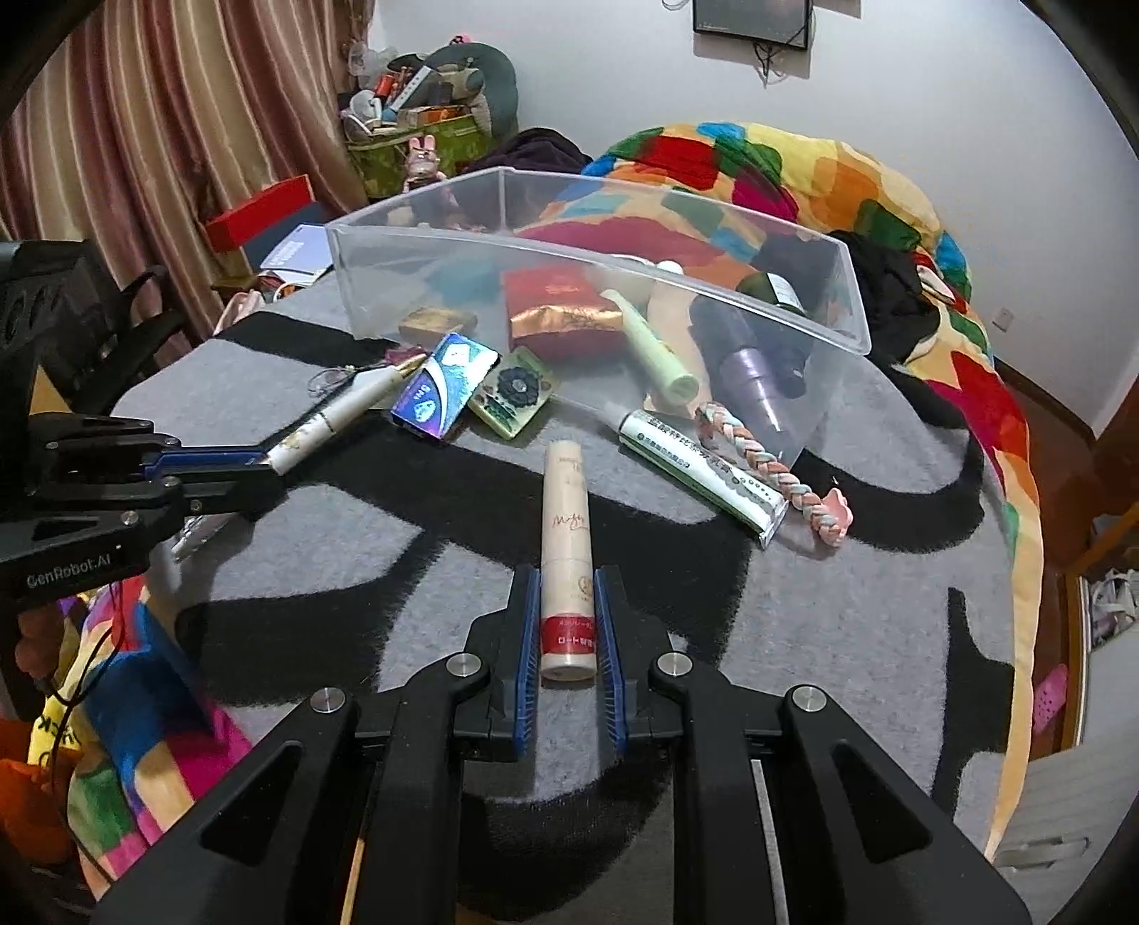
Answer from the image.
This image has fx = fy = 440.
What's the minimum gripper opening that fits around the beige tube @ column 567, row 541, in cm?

1.5 cm wide.

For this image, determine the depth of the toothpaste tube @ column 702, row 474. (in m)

Estimated at 0.154 m.

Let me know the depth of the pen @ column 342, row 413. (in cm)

The camera is 16.9 cm from the pen @ column 342, row 413.

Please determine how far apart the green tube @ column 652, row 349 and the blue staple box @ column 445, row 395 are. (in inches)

I get 3.4 in.

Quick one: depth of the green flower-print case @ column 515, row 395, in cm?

It's 17.7 cm away.

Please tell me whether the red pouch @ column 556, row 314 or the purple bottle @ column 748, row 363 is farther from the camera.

The red pouch lies farther out.

